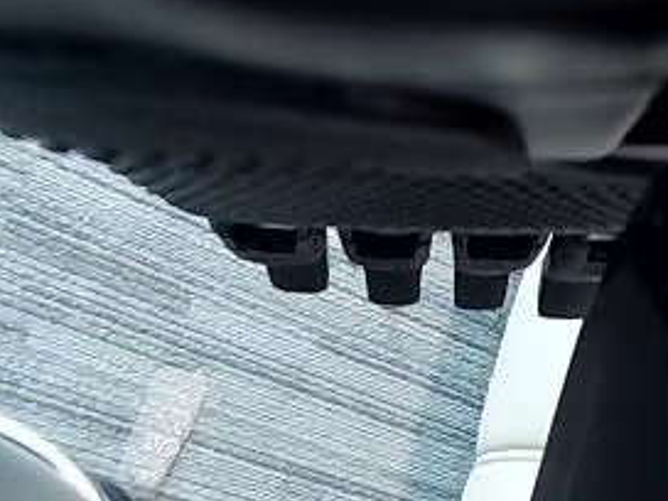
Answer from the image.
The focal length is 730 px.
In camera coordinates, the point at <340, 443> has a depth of 63.5 cm.
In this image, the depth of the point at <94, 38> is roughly 5.6 cm.
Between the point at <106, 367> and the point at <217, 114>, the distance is 57.8 cm.
